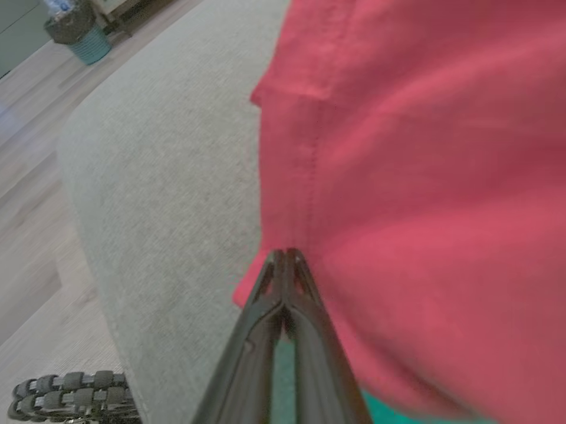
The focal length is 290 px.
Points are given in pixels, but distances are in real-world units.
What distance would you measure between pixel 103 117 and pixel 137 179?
0.436 ft

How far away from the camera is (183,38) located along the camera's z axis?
1.001 feet

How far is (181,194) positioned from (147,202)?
0.098 ft

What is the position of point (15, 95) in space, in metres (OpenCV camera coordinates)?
(-1.635, -0.715, 1.756)

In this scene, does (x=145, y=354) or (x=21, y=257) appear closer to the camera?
(x=145, y=354)

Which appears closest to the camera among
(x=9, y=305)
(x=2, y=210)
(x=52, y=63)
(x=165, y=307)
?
(x=165, y=307)

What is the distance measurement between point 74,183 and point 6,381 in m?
0.696

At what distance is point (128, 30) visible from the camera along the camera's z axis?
1599mm

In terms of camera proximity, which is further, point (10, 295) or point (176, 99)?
point (10, 295)

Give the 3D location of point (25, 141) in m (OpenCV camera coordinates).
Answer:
(-1.165, -0.322, 1.295)

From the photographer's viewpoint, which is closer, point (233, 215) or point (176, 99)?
point (233, 215)

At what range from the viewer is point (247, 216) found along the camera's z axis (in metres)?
0.141

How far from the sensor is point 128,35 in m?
1.595

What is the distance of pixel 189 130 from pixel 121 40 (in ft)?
5.962

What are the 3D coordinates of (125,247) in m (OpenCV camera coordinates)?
(-0.097, 0.022, 0.177)

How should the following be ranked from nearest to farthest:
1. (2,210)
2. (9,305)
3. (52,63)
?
(9,305)
(2,210)
(52,63)

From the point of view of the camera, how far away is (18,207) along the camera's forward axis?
0.975 meters

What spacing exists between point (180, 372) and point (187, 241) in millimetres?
63

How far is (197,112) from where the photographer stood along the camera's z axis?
0.682 feet

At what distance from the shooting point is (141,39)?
58.49 inches

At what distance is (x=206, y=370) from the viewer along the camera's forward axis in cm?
11.5

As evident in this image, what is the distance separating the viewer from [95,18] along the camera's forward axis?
1450mm

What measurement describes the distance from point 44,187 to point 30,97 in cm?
103.4
